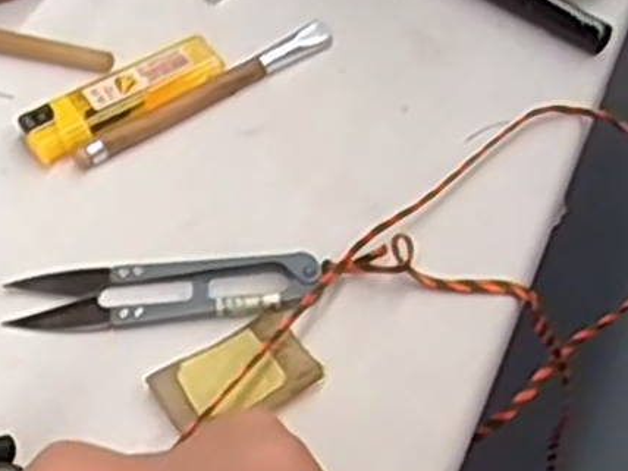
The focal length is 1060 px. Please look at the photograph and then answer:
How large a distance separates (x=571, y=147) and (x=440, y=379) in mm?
117

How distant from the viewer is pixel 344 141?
0.40 meters

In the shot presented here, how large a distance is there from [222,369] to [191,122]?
0.11 meters

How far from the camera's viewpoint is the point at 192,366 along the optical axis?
334 mm

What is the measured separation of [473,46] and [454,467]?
180mm

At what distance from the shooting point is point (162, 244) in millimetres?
365

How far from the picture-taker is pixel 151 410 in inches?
13.09

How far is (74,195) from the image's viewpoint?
0.38 m

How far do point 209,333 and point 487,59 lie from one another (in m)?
0.16

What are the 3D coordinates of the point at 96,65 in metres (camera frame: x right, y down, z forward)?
(-0.085, -0.066, 0.416)

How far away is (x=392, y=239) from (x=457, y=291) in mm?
28

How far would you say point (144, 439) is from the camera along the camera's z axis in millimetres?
329

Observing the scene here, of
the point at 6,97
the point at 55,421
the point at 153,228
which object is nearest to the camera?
the point at 55,421

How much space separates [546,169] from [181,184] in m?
0.13

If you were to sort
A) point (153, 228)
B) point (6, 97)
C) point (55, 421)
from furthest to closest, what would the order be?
point (6, 97), point (153, 228), point (55, 421)

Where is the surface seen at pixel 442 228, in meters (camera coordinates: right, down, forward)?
(0.044, -0.002, 0.365)

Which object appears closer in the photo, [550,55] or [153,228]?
[153,228]

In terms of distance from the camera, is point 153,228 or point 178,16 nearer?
point 153,228

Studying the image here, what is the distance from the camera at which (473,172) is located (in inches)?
14.88

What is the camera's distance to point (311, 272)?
352mm

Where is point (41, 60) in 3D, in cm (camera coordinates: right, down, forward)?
(-10.6, -6.8, 41.6)

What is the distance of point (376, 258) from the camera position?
35.6 centimetres

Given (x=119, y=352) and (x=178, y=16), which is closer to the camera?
(x=119, y=352)
